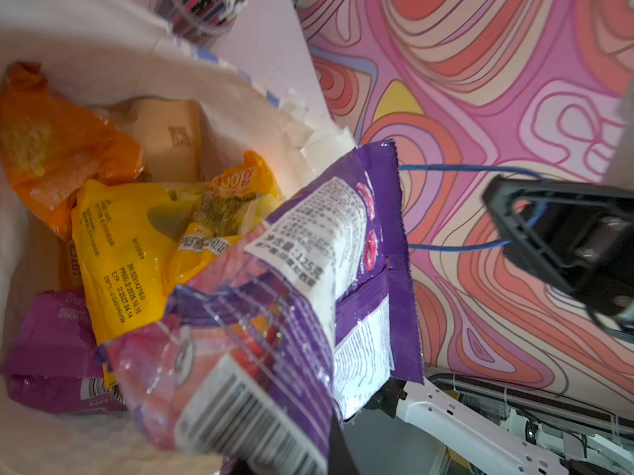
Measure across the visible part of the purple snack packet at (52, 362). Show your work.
Actual span ≈ 7.9 cm
Opposite edges: (31, 302), (71, 413)
Span in pixels = √((71 − 31)² + (413 − 302)²) = 118 px
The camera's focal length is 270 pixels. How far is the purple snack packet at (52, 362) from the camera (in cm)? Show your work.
Depth = focal length × actual span / span in pixels = 270 × 7.9 / 118 = 18.1 cm
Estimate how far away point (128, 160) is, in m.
0.210
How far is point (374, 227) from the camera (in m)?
0.130
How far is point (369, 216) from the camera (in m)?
0.125
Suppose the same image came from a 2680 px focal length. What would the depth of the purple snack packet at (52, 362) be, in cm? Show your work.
Depth = focal length × actual span / span in pixels = 2680 × 7.9 / 118 = 179.4 cm
